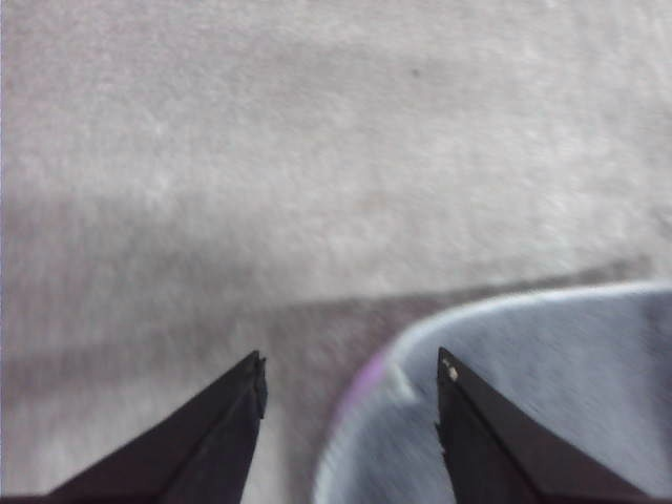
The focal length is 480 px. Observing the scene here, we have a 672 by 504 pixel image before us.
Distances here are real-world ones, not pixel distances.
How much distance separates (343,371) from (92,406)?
0.08 m

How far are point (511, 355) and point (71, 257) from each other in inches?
7.13

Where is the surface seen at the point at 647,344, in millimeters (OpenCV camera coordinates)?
(170, 53, 273)

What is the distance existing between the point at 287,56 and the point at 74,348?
0.13 metres

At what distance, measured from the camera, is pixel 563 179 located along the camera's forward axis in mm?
266

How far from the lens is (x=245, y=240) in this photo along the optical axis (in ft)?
0.56

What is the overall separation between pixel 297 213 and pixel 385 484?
106mm

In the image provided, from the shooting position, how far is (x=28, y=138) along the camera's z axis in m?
0.14

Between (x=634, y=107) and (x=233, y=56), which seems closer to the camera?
(x=233, y=56)

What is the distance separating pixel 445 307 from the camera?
0.680 ft

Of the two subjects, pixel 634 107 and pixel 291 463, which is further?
pixel 634 107

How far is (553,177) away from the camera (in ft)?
0.86

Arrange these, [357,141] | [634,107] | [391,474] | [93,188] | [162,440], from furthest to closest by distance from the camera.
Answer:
[634,107], [357,141], [391,474], [93,188], [162,440]

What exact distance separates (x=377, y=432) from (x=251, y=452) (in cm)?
8.1

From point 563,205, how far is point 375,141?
0.12m

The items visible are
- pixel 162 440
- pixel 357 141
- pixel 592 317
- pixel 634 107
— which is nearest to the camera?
pixel 162 440

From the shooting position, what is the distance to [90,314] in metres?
0.14

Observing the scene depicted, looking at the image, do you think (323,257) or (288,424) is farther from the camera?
(323,257)

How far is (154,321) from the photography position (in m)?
0.15

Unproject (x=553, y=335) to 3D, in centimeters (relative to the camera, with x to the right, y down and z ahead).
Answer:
(10.1, 4.2, 23.6)

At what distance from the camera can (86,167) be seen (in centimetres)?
14.9

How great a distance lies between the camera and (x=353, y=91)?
0.21 meters

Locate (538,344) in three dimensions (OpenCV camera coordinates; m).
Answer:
(0.090, 0.045, 0.230)
